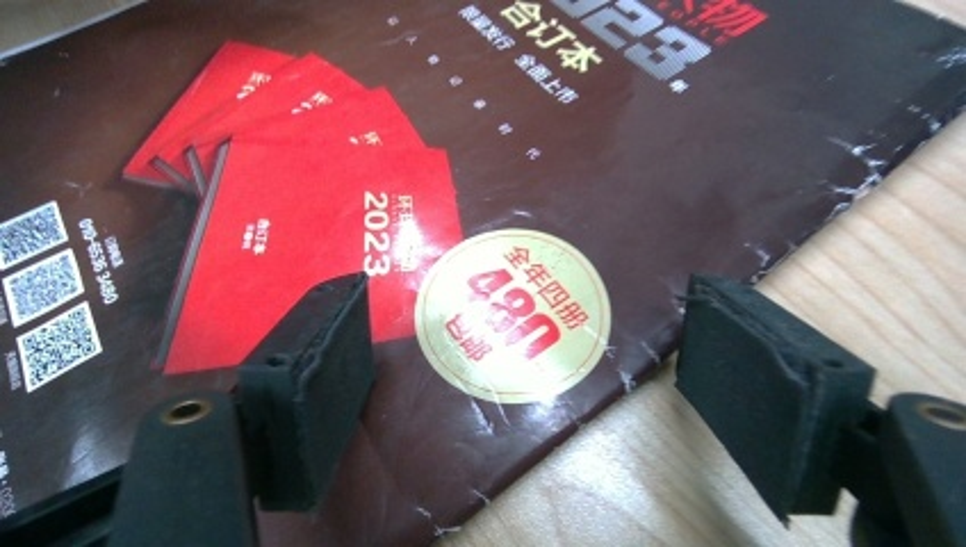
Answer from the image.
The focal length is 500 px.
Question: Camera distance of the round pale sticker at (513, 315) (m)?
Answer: ~0.110 m

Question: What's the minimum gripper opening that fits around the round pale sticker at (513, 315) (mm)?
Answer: ~43 mm

